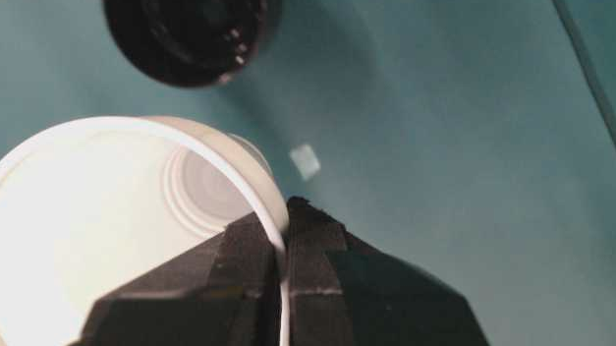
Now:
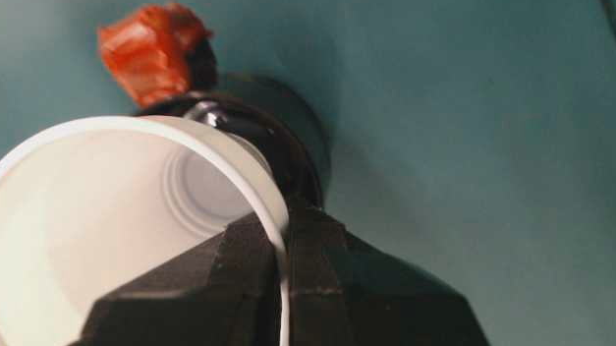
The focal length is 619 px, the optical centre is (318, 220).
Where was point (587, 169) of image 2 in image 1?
[488, 10]
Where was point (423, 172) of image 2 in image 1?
[364, 19]
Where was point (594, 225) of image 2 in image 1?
[498, 56]
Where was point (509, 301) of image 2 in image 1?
[437, 123]
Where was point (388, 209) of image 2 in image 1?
[339, 51]
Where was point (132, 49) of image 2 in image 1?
out of view
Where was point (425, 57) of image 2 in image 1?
out of view
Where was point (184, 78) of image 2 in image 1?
out of view
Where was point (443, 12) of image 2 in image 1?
out of view
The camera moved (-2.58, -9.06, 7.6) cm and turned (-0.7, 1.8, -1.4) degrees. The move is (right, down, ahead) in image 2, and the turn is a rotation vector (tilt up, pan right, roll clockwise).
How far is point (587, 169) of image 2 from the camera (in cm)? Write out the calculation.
Same point in image 1: (488, 10)
Lens distortion: small
Corrected for the turn = (488, 10) rotated by (0.7, -1.8, 1.4) degrees = (473, 7)
Disparity in y = 7 − 169 = -162 px
Pixels from centre = 7 − 220 = -213 px
Depth = (focal length × move down − pixels from centre × move ahead) ÷ disparity = (619 × (-9.06) − (-213) × 7.6) ÷ (-162) = (-5608.14 − (-1618.8)) ÷ (-162) = -3989.34 ÷ (-162) = 24.6 cm
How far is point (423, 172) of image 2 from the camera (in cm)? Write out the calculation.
Same point in image 1: (364, 19)
Lens distortion: small
Corrected for the turn = (364, 19) rotated by (0.7, -1.8, 1.4) degrees = (350, 12)
Disparity in y = 12 − 172 = -160 px
Pixels from centre = 12 − 220 = -208 px
Depth = (focal length × move down − pixels from centre × move ahead) ÷ disparity = (619 × (-9.06) − (-208) × 7.6) ÷ (-160) = (-5608.14 − (-1580.8)) ÷ (-160) = -4027.34 ÷ (-160) = 25.2 cm
